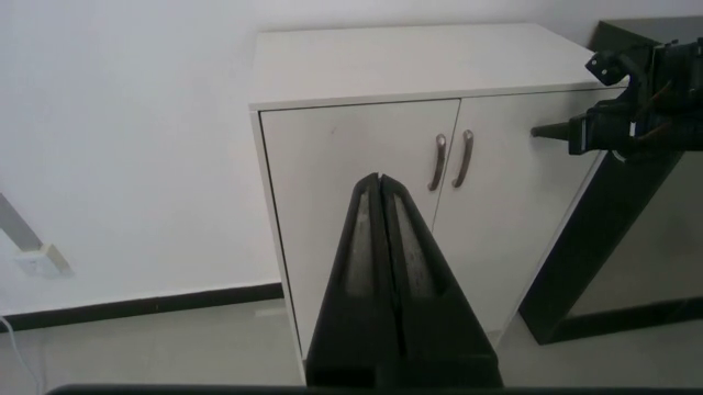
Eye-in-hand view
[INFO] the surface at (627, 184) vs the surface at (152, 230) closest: The surface at (627, 184).
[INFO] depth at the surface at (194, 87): 61.0 cm.
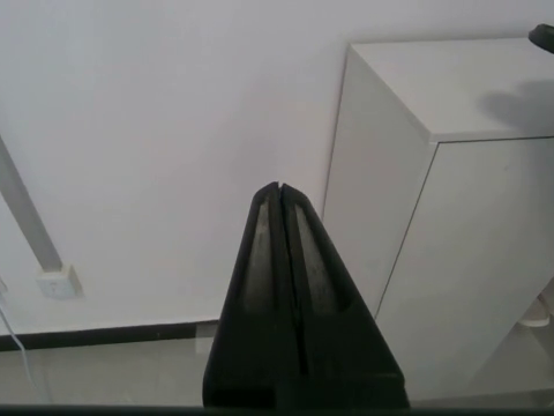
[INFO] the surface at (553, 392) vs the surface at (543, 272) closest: The surface at (543, 272).
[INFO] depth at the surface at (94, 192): 62.5 cm.
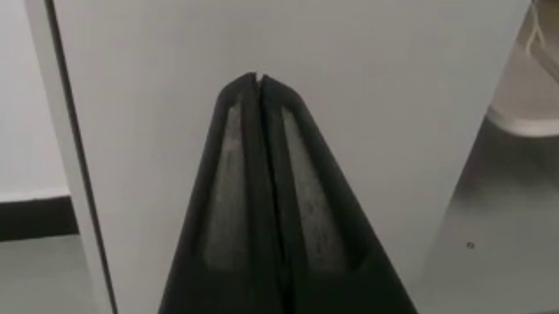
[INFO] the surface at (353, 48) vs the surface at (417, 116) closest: The surface at (353, 48).
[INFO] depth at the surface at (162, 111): 26.0 cm.
